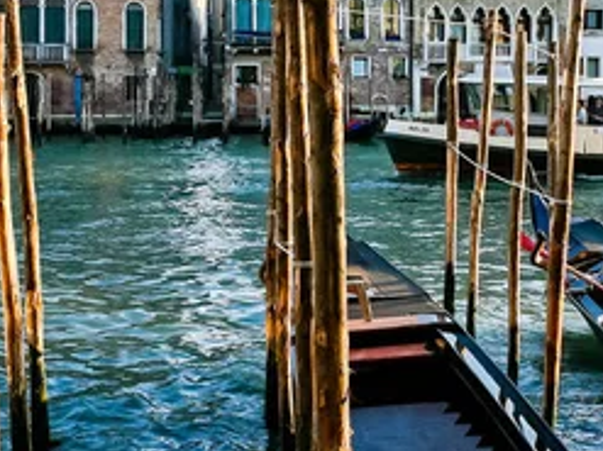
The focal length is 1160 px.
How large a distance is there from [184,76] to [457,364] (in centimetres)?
3259

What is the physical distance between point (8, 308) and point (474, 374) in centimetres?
244

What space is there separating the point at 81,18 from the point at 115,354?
85.7ft

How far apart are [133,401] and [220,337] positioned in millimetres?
1986

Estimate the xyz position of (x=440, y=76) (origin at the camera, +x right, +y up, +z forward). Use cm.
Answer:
(405, 434, 3343)

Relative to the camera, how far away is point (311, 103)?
140 inches

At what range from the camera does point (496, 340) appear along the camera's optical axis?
991 centimetres

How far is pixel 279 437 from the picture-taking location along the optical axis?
6725mm

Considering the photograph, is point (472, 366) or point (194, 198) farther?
point (194, 198)

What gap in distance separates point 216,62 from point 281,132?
3207 cm

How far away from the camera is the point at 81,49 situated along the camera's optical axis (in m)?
34.2

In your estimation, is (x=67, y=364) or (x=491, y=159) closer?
(x=67, y=364)

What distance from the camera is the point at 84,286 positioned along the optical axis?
12.3 m

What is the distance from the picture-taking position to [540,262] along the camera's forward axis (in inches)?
435

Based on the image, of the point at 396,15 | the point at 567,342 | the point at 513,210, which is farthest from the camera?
the point at 396,15

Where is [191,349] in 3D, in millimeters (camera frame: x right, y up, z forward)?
(-891, -1022, 9650)

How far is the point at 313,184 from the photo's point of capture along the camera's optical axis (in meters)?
3.56

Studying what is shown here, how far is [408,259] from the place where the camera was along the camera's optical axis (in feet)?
45.7

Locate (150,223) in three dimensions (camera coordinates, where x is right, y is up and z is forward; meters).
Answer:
(-2.22, 0.04, 17.50)

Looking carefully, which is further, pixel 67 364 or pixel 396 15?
pixel 396 15

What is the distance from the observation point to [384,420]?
609cm

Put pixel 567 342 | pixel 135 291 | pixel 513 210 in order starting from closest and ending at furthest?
pixel 513 210 → pixel 567 342 → pixel 135 291

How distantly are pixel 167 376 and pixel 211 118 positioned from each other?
28295 millimetres
